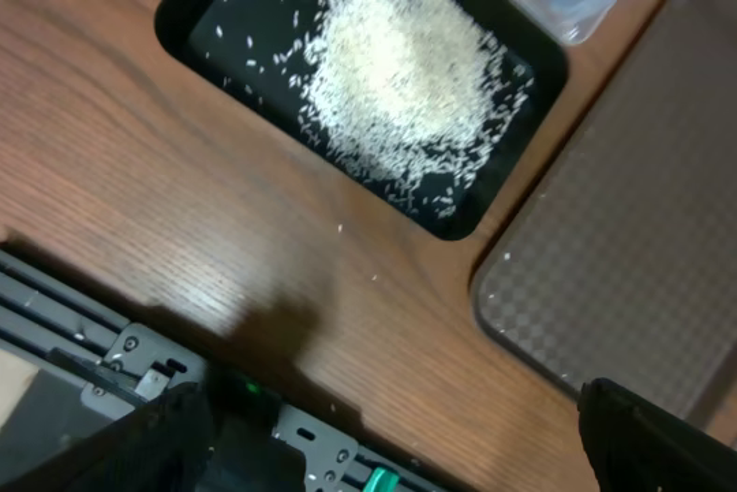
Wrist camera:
Question: How much do the fingers need to go left or right to get in line with the shallow black tray at [534, 45]?
(1) 12.1 cm to the right
(2) 12.1 cm to the left
Answer: (1) 12.1 cm to the right

Question: How much more forward travel do the fingers need to be level with the shallow black tray at [534, 45]?
(1) 56.2 cm
(2) 34.0 cm
(3) 20.5 cm
Answer: (2) 34.0 cm

Question: Is moving up or moving down in the wrist cam view what aims the gripper at the shallow black tray at [534, 45]?
(1) up
(2) down
Answer: (1) up

